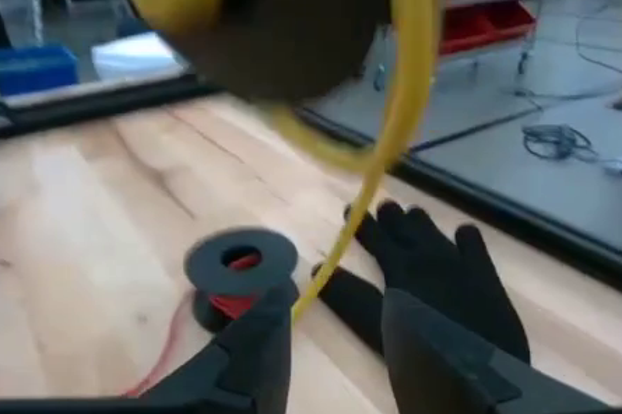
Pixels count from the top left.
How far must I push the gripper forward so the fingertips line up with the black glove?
Approximately 0.163 m.
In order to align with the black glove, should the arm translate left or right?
The black glove? right.
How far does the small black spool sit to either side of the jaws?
Just about 0.029 m left.
